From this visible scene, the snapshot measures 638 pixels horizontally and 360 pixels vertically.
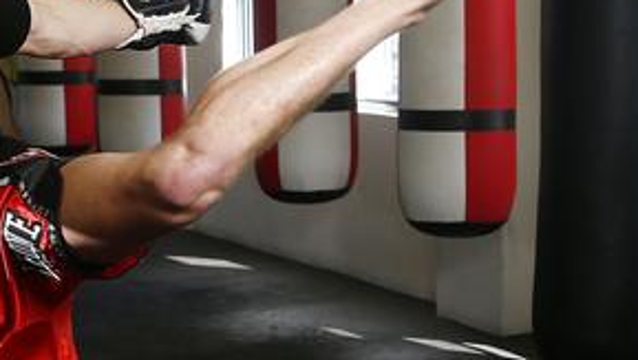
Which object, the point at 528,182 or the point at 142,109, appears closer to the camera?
the point at 528,182

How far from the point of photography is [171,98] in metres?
5.53

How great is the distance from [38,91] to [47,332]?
4.13m

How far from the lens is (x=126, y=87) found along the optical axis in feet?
17.8

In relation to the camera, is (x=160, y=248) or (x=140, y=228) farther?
(x=160, y=248)

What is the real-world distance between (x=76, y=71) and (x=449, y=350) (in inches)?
87.5

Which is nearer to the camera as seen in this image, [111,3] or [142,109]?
[111,3]

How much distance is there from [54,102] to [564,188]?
133 inches

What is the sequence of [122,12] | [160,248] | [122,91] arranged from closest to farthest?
[122,12], [122,91], [160,248]

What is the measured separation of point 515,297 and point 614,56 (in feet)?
6.59

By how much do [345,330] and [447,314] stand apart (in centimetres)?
41

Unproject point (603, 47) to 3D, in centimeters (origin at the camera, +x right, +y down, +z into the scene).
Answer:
(59, -28, 281)

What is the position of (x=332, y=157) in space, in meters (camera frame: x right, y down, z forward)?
(0.04, -0.08, 4.52)

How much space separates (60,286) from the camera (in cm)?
167

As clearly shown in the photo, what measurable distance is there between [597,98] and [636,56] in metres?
0.12

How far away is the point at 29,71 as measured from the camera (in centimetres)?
583

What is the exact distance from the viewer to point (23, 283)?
5.54 ft

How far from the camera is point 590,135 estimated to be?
2833 mm

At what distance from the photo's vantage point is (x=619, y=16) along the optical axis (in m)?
2.80

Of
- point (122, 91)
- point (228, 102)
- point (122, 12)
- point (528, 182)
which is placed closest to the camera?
point (228, 102)

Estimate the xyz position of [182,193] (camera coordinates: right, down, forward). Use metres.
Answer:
(-0.15, 0.01, 1.39)

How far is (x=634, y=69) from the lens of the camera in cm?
280

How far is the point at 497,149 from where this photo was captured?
13.1 feet
